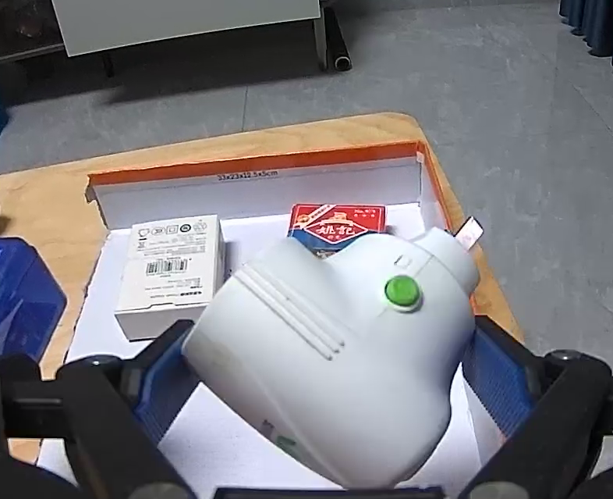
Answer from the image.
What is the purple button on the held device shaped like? The button is green, and round
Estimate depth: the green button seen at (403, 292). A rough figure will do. Around 11 cm.
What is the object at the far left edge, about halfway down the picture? A blue plastic-looking object
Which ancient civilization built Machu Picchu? The Inca civilization built Machu Picchu.
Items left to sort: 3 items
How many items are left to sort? There are 3 items left to sort.
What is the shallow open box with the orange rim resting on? The shallow open box is on a wooden table.
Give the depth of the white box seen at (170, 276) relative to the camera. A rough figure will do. Around 32 cm.
